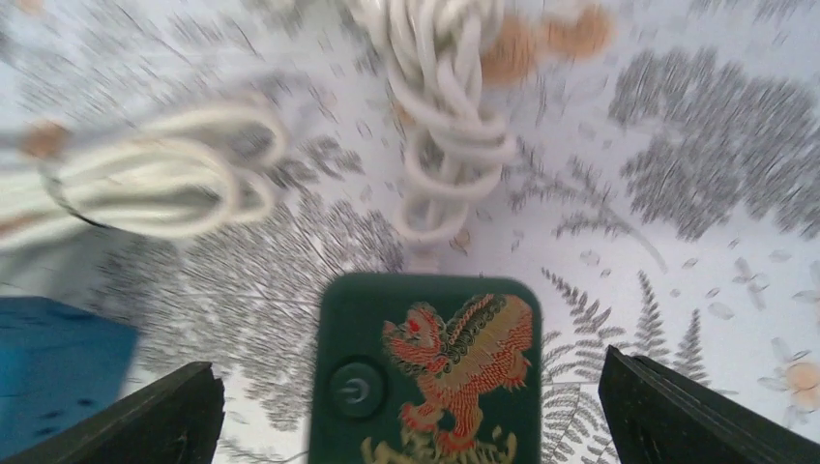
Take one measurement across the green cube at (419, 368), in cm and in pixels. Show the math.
Real size ≈ 5.3 cm
Edges: (315, 368), (540, 368)
Size in pixels = 540 - 315 = 225 px
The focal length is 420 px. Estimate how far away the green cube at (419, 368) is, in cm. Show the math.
Distance = focal length · real size / size in pixels = 420 · 5.3 / 225 = 9.9 cm
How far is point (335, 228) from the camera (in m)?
0.19
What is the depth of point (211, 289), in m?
0.20
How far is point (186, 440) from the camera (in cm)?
8.3
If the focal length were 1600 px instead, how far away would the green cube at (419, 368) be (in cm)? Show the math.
Distance = focal length · real size / size in pixels = 1600 · 5.3 / 225 = 37.7 cm
